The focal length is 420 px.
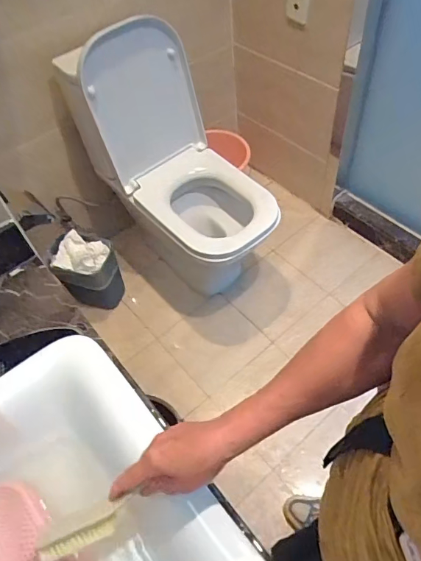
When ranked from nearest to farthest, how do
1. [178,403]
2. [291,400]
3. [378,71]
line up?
[291,400], [378,71], [178,403]

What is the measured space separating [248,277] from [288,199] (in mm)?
346

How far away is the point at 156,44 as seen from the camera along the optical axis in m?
0.951

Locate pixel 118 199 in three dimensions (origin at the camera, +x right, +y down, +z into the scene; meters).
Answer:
(-0.299, -0.261, 1.368)

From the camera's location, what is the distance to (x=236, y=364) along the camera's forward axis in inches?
51.60

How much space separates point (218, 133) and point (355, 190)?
500 mm

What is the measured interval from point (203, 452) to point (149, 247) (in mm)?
1091

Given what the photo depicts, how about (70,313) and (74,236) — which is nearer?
(70,313)

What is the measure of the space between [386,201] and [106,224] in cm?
93.0

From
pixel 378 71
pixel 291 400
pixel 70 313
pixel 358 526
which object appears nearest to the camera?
pixel 358 526

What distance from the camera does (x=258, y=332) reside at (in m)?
1.353

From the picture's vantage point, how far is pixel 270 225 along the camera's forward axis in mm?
1120

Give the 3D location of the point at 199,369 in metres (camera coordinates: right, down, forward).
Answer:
(-0.035, 0.276, 1.306)

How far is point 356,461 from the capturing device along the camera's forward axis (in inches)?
14.25

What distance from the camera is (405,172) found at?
1332 mm

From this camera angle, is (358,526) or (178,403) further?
(178,403)

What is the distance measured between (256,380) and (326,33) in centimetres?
95.3

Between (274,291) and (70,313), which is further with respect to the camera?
(274,291)

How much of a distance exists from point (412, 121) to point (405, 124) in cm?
1.9

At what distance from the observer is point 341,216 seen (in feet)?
4.854

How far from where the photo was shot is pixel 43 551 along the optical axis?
0.440 m

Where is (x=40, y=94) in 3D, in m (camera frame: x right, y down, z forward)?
(-0.409, -0.446, 1.015)

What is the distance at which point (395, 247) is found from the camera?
1.381 m
